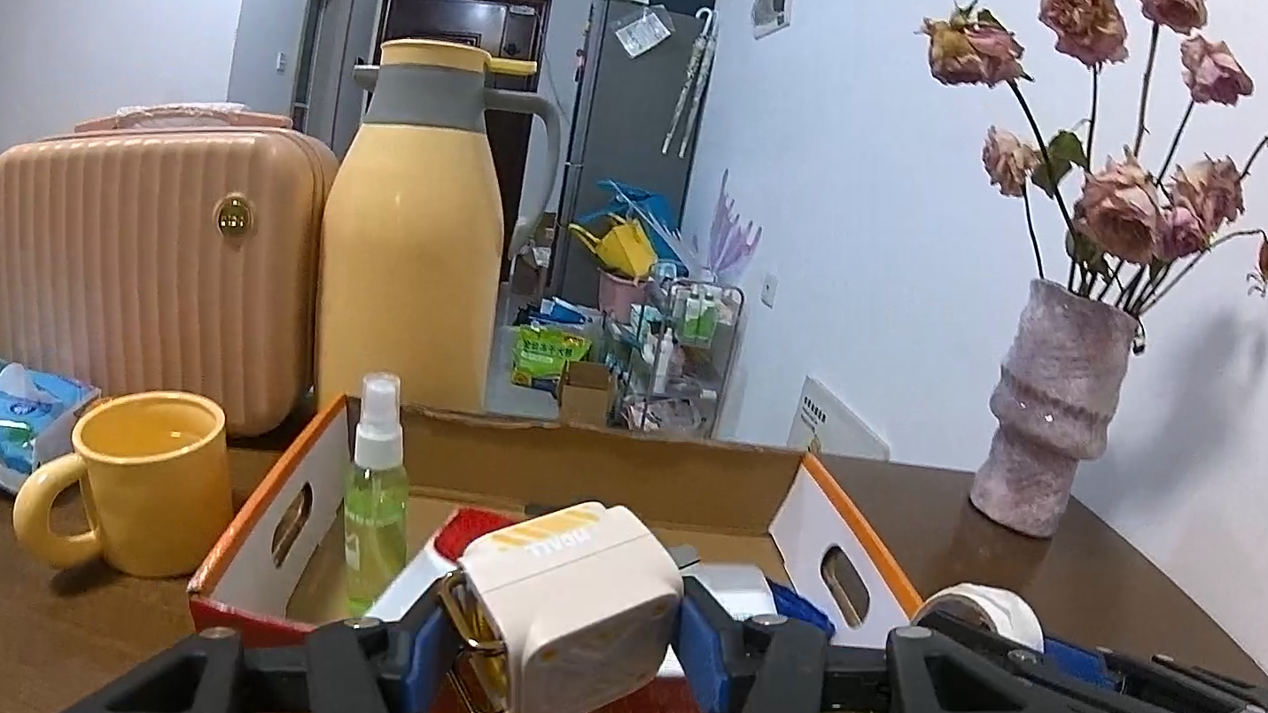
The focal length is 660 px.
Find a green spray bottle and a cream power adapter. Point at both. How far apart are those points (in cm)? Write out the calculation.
Green spray bottle: at (376, 511), depth ≈ 29.9 cm
Cream power adapter: at (571, 609), depth ≈ 12.1 cm
Offset in the image plane ≈ 9.0 cm
Depth offset = 29.9 - 12.1 = 17.8 cm
Distance = √(offset in the image plane² + depth offset²) = √(9.0² + 17.8²) = 19.9 cm
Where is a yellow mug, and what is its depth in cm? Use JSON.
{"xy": [145, 484], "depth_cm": 29.3}
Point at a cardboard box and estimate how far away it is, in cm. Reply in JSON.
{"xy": [846, 538], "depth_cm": 36.8}
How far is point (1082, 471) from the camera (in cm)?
66.0
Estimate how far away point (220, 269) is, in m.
0.409
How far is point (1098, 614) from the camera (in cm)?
41.6
